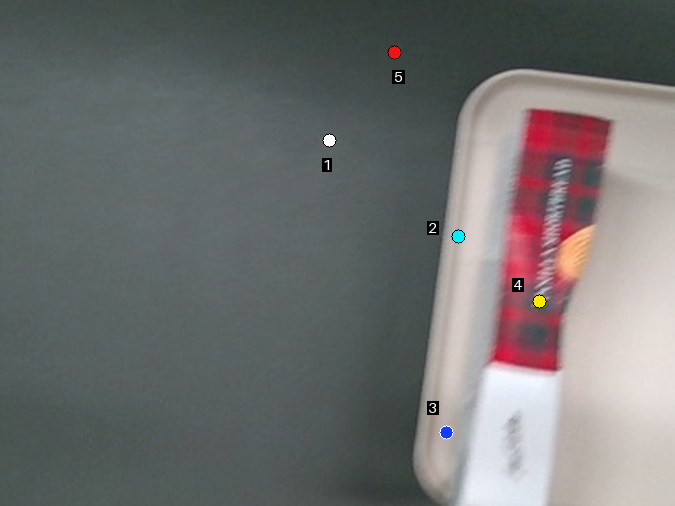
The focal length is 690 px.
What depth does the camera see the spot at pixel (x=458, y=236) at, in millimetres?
421

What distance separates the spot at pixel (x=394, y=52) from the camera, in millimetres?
427

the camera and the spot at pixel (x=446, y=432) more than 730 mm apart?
No.

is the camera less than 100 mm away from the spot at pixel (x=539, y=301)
No.

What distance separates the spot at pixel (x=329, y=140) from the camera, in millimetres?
429

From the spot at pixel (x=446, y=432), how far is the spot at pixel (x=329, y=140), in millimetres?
195

